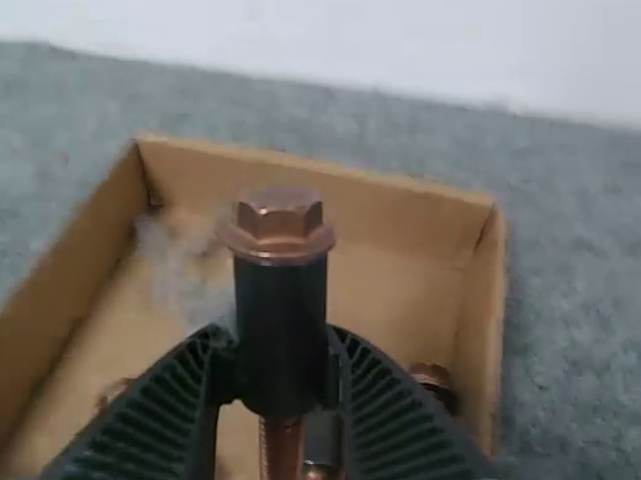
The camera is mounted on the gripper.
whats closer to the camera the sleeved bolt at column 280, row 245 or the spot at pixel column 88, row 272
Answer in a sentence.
The nearer to the camera, of the sleeved bolt at column 280, row 245 and the spot at pixel column 88, row 272, is the sleeved bolt at column 280, row 245.

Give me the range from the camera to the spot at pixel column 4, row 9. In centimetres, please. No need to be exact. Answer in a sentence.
The z-distance from the camera to the spot at pixel column 4, row 9 is 36 centimetres.

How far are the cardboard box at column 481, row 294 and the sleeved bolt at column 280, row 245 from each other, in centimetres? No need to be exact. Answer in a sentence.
A string stretched from the cardboard box at column 481, row 294 to the sleeved bolt at column 280, row 245 would measure 12 centimetres.

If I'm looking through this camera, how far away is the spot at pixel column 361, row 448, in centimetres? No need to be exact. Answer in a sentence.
Measured from the camera, the spot at pixel column 361, row 448 is 9 centimetres away.

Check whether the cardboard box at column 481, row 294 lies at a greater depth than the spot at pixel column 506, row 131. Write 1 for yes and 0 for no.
0

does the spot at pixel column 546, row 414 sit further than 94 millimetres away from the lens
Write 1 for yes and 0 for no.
1

